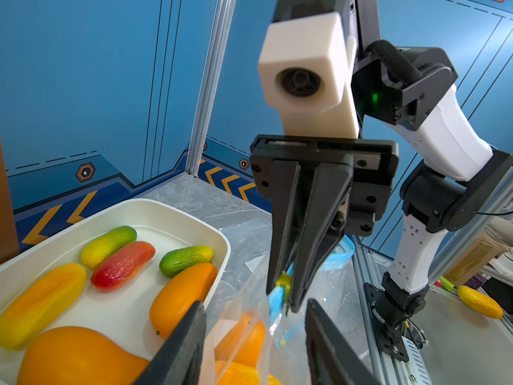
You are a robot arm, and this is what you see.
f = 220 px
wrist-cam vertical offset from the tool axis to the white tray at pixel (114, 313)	down by 262 mm
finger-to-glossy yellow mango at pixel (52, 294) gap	400 mm
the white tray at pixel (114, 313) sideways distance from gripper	left by 247 mm
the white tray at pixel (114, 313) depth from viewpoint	374 mm
